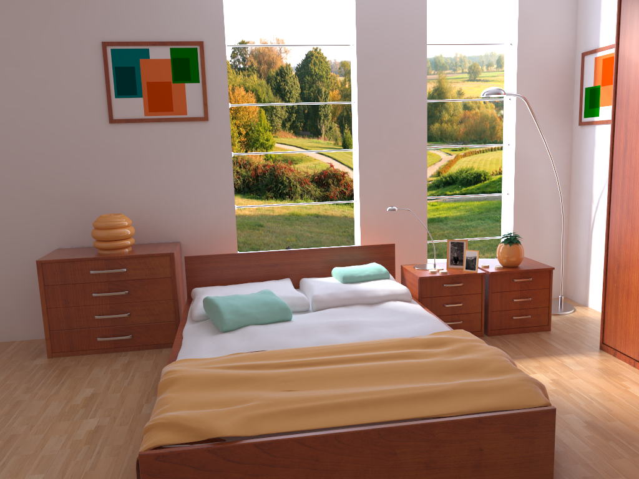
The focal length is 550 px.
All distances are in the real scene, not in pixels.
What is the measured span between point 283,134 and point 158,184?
237 centimetres

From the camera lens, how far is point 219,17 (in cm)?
366

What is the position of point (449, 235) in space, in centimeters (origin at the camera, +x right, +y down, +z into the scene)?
(144, -4, 613)

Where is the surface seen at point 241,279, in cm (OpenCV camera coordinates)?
(-52, 27, 370)

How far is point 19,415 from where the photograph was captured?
8.81 ft

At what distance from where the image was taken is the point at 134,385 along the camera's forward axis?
118 inches

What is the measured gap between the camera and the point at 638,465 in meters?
2.10

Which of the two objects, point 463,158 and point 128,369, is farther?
point 463,158

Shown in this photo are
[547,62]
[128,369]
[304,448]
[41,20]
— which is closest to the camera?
[304,448]

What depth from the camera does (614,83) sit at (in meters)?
3.02

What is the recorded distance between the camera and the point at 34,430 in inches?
99.8

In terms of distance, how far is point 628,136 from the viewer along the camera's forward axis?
2.94m

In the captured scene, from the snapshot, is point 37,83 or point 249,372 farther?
point 37,83

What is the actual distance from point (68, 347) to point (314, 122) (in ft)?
11.5

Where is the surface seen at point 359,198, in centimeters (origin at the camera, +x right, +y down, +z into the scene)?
(29, -30, 401)

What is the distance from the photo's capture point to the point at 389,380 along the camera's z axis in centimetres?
217

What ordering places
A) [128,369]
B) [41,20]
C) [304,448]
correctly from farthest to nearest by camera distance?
[41,20], [128,369], [304,448]

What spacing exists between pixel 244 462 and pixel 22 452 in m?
1.17

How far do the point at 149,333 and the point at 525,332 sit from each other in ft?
7.94

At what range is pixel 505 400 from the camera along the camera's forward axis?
6.53ft

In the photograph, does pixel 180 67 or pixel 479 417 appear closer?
pixel 479 417

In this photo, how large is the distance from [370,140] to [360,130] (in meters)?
0.10

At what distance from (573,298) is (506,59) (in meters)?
1.90
